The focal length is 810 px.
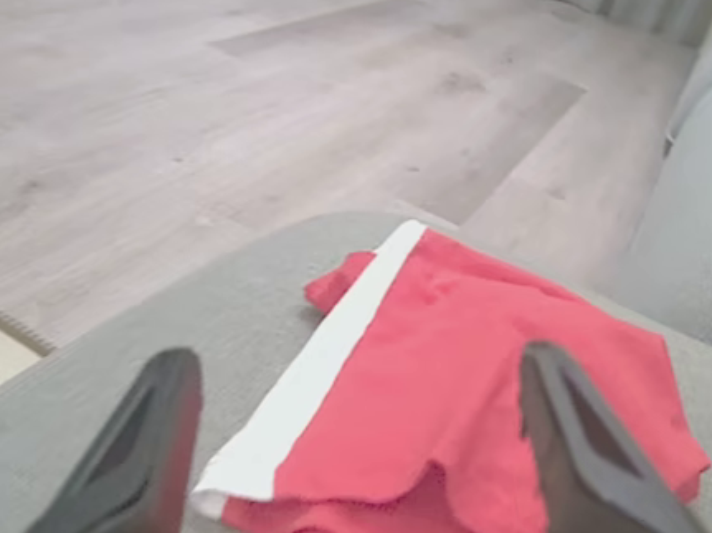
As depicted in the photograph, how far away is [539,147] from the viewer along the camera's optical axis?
5.969 ft

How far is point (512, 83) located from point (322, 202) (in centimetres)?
112.0

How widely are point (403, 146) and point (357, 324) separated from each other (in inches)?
50.86

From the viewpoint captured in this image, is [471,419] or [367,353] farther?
[367,353]

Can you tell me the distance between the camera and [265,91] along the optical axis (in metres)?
1.632

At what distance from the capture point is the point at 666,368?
0.294 m

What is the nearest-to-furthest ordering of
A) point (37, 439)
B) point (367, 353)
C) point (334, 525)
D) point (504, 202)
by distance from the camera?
point (334, 525)
point (37, 439)
point (367, 353)
point (504, 202)

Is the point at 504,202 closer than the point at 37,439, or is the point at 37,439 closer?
the point at 37,439

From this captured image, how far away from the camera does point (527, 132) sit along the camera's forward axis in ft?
6.151

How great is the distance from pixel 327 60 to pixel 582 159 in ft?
2.059

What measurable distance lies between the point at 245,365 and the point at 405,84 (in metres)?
1.672

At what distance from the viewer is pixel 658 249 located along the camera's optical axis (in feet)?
2.638

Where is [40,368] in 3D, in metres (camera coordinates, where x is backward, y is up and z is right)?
(-0.320, -0.041, -0.126)

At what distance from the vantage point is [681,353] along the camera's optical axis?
0.432 meters

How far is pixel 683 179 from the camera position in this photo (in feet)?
3.243

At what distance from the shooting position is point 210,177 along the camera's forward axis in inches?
49.40

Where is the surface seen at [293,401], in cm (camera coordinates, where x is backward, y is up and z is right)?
(-28.7, -4.9, -2.2)

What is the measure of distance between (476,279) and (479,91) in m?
1.774

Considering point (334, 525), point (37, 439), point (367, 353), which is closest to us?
point (334, 525)

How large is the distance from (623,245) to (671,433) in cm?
125.5

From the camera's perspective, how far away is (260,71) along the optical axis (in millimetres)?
1723

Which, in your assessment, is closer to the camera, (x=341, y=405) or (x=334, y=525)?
(x=334, y=525)

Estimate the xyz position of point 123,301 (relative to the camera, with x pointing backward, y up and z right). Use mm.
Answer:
(-930, -41, -268)
